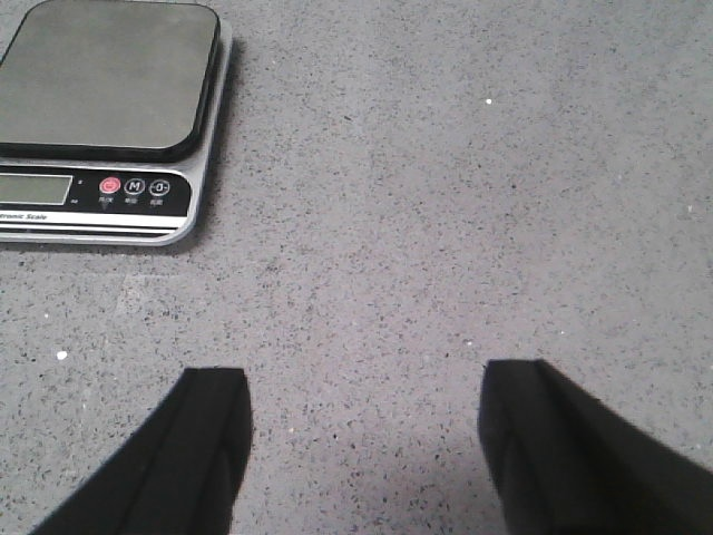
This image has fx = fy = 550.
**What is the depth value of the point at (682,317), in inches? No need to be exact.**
Approximately 13 in.

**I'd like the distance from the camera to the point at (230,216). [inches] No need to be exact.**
That's 14 in.

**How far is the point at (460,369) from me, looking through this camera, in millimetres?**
About 301 mm from the camera.

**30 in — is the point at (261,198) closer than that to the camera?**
yes

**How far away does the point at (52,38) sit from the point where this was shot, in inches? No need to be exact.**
15 in, roughly.

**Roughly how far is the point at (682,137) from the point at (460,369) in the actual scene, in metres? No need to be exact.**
0.25 m or so.

